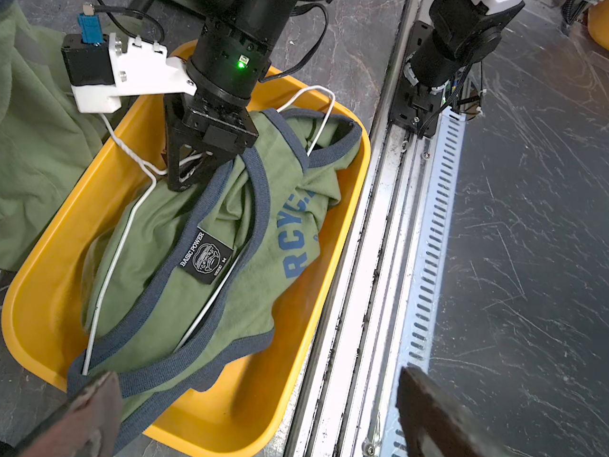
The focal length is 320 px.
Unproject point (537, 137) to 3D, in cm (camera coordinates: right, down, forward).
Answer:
(36.1, -13.7, 55.9)

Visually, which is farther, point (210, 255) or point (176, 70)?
point (210, 255)

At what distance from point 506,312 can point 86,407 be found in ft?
1.61

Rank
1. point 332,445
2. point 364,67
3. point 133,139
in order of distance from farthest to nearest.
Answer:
point 364,67
point 332,445
point 133,139

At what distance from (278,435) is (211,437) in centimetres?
8.6

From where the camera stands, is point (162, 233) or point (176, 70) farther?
point (162, 233)

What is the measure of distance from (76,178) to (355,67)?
0.41m

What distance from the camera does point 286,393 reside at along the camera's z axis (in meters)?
0.28

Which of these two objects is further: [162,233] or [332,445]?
[332,445]

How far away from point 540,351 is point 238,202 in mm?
420

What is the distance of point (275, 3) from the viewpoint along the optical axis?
21.3cm

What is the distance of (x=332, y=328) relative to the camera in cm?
38.0

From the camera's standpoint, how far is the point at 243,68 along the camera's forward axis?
0.24m

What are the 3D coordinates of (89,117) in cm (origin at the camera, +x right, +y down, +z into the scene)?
(-18.7, -9.1, 24.8)

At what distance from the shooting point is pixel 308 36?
1.583ft

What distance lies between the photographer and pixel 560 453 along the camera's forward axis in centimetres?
42.3

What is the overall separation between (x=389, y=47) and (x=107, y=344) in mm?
543

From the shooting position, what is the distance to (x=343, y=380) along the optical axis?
37.0cm

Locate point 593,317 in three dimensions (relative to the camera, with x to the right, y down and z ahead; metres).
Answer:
(0.377, 0.108, 0.493)

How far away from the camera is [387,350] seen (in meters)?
0.39

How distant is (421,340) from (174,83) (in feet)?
1.22

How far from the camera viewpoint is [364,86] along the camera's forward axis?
0.49 m

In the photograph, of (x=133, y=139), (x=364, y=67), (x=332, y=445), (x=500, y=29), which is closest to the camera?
(x=133, y=139)
